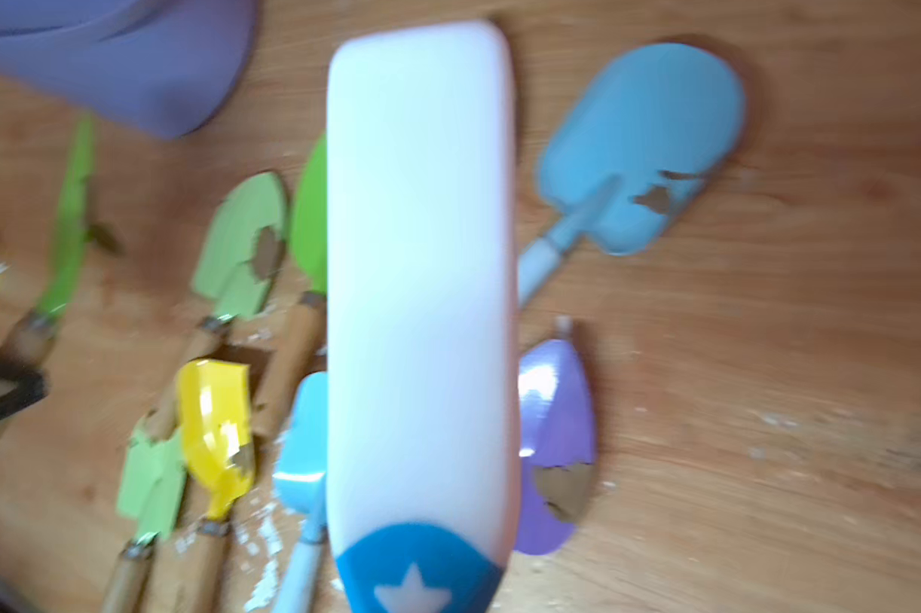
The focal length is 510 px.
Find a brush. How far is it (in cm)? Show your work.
Pixel: (420, 242)
Endpoints: (328, 426), (518, 426)
Span in the image = 518 − 328 = 190 px
Actual span ≈ 2.8 cm
Distance = focal length × actual span / span in the image = 510 × 2.8 / 190 = 7.5 cm
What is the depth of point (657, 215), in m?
0.239
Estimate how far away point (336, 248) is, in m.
0.078
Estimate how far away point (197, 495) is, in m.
0.384
